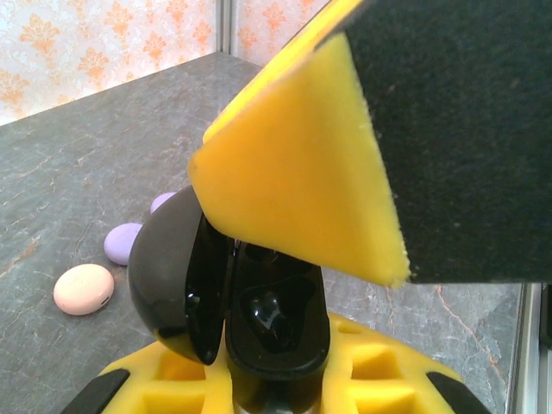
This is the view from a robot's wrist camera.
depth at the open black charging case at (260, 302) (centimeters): 6.9
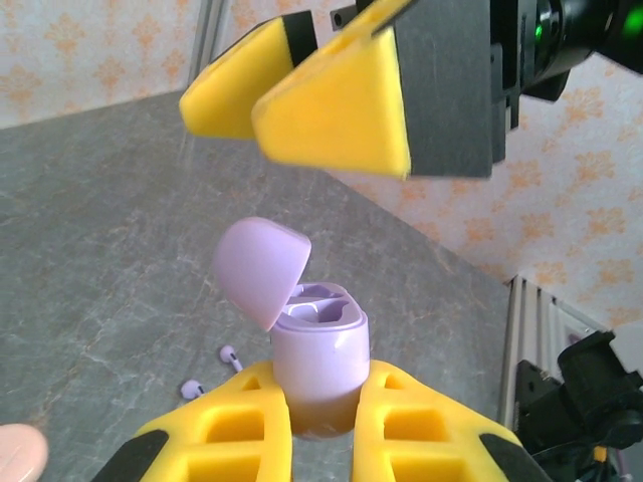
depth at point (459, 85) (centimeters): 9.8
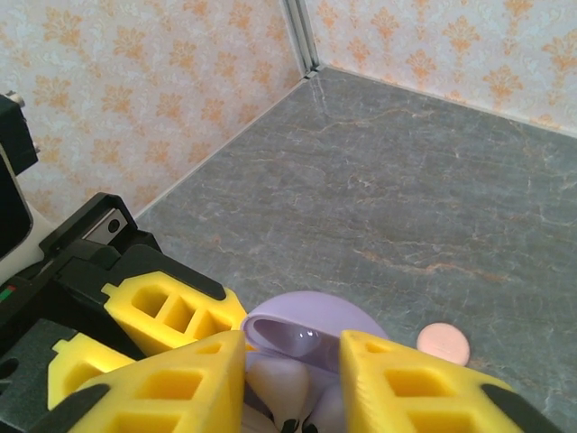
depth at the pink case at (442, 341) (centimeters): 35.1
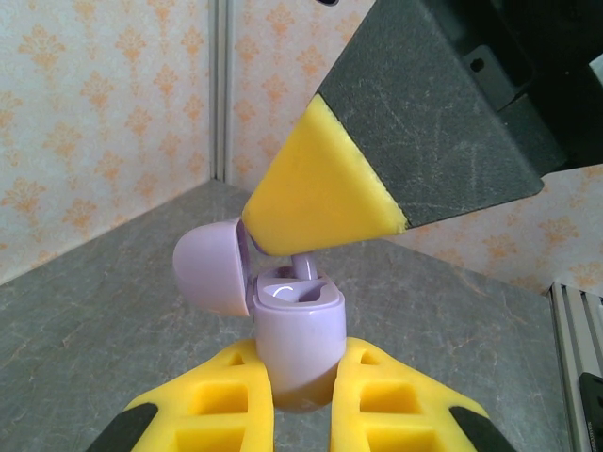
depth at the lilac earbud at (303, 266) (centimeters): 9.5
